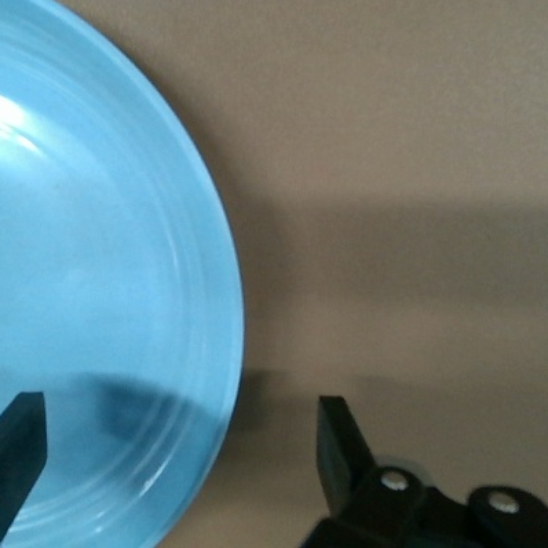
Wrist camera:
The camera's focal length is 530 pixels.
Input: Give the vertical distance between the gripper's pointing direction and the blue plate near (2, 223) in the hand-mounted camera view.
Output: Up by 5.8 centimetres
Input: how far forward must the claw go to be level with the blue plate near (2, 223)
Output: ~1.0 centimetres
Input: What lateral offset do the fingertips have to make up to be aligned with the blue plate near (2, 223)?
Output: Left by 5.8 centimetres
